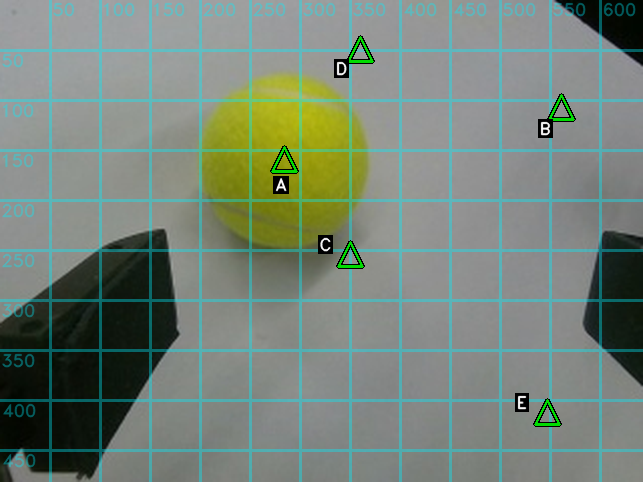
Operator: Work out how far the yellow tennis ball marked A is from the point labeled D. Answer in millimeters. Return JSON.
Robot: {"value_mm": 166}
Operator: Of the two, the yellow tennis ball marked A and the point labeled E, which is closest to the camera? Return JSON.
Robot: {"value": "yellow tennis ball marked A"}
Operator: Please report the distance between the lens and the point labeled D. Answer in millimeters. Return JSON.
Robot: {"value_mm": 274}
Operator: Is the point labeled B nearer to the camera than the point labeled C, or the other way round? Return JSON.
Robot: {"value": "point labeled C"}
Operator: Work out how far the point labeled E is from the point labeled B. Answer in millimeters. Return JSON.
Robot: {"value_mm": 217}
